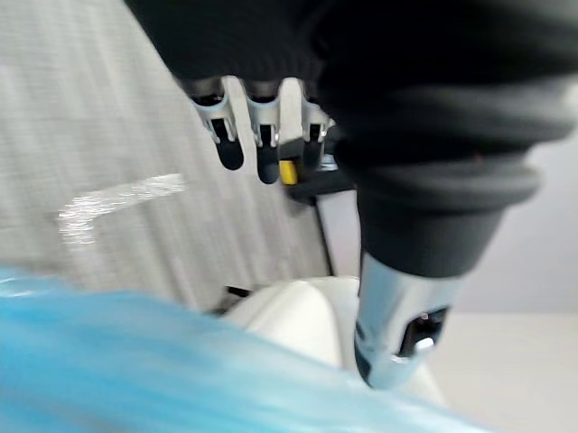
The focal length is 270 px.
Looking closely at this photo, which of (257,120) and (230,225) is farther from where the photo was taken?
(230,225)

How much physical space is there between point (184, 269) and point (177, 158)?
1.135ft

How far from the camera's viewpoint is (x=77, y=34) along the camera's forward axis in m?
0.63

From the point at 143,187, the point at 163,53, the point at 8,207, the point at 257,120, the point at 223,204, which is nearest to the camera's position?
the point at 163,53

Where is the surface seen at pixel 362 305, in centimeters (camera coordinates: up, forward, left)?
(-2.2, 7.4, -1.8)

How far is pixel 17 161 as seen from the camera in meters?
0.51

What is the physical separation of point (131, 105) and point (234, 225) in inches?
19.93

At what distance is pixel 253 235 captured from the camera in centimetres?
117.2

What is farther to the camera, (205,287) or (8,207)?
(205,287)

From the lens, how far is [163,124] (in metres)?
0.82

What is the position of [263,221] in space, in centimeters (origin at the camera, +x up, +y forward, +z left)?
(1.0, 126.4, 15.7)

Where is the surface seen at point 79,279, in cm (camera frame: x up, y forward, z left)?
(-11.9, 58.1, 46.2)

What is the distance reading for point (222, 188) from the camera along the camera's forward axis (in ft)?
3.39

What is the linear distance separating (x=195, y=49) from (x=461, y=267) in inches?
2.98

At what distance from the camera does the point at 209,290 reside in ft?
2.99

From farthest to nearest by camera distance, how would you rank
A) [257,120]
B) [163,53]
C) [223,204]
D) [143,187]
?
1. [223,204]
2. [143,187]
3. [257,120]
4. [163,53]

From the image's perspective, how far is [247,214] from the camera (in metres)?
1.16

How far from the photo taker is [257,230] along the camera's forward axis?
121.4cm

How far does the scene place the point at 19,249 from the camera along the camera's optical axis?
0.50m

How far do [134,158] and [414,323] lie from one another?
82.5cm

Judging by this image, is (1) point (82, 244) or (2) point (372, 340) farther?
(1) point (82, 244)

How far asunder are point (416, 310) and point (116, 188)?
0.78 meters

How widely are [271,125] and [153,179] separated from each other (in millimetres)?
727
